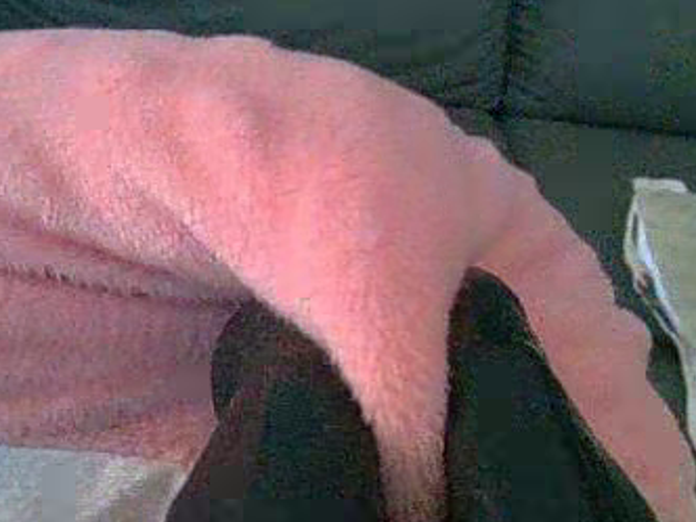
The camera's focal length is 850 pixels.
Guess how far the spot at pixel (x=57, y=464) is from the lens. Approximately 10.0cm.
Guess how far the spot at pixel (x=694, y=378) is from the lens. Approximately 47.4cm.
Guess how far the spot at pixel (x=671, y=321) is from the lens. Approximately 50.8cm.
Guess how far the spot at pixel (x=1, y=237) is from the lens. Approximately 9.5cm.
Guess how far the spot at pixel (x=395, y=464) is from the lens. Approximately 6.5cm.
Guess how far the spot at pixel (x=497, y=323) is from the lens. Approximately 7.4cm.
